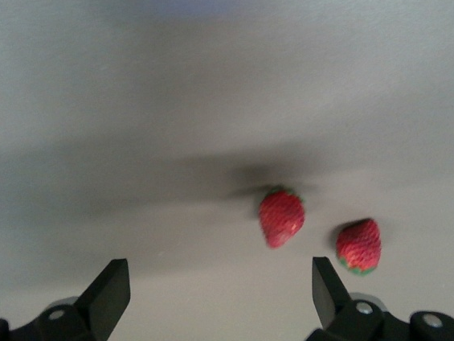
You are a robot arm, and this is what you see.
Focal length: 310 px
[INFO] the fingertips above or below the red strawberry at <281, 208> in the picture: below
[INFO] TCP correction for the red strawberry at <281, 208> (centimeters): right 4 / up 2
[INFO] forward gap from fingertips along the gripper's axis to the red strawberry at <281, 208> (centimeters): 3
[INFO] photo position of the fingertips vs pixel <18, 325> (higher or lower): higher
